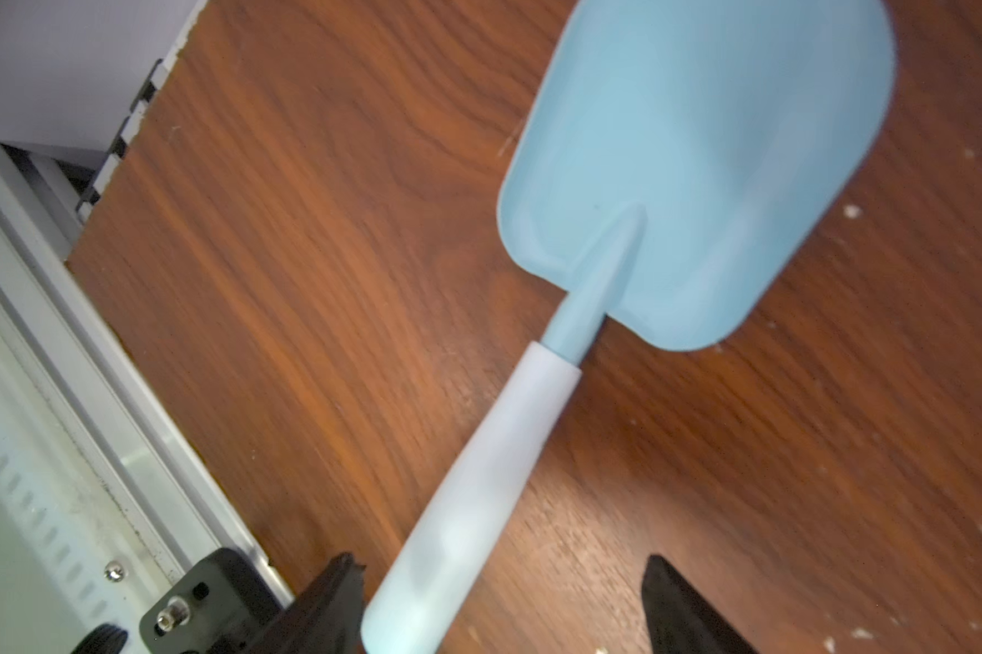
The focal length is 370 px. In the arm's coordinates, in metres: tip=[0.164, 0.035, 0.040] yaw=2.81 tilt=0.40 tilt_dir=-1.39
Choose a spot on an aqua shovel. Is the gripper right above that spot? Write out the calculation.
Aqua shovel: pixel (671, 178)
Going straight down, the gripper lands at: (507, 522)
Gap right in the picture ≈ 0.044 m
Gap up in the picture ≈ 0.092 m
Picture right, in the arm's axes = (cos(yaw), sin(yaw)) = (cos(2.81), sin(2.81)) = (-0.946, 0.326)
Picture up, in the arm's axes = (-sin(yaw), cos(yaw)) = (-0.326, -0.946)
Move = gap right × picture right + gap up × picture up = 0.044 × (-0.946, 0.326) + 0.092 × (-0.326, -0.946) = (-0.072, -0.073) m
Target = tip + move = (0.164, 0.035) + (-0.072, -0.073) = (0.092, -0.038) m
Length of the move = √((-0.072)² + (-0.073)²) = 0.103 m
Lined up (within 0.02 m)? 0.103 ≥ 0.02, so no
